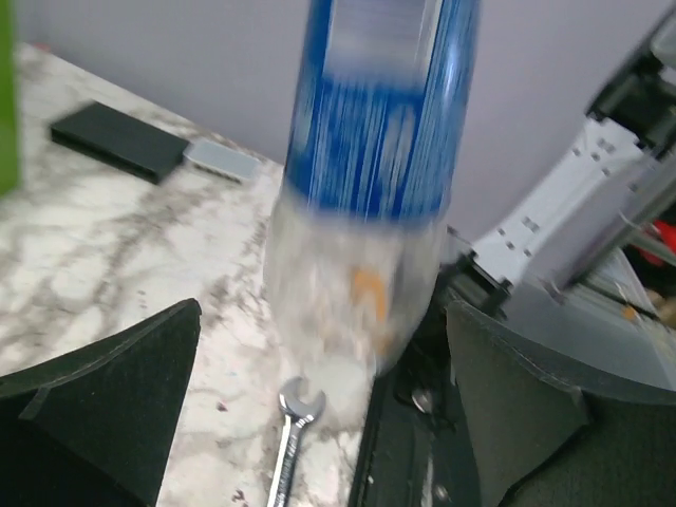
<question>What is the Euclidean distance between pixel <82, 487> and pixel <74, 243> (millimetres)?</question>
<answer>Approximately 450 millimetres.</answer>
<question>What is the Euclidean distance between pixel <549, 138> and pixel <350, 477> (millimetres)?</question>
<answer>Approximately 574 millimetres.</answer>
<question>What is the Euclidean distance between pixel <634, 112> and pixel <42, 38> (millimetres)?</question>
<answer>Approximately 924 millimetres.</answer>
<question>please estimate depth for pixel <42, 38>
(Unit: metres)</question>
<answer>Approximately 0.738 metres.</answer>
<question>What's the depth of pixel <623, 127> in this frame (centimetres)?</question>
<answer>Approximately 39.4 centimetres.</answer>
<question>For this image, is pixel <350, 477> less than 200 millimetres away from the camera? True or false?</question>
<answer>False.</answer>
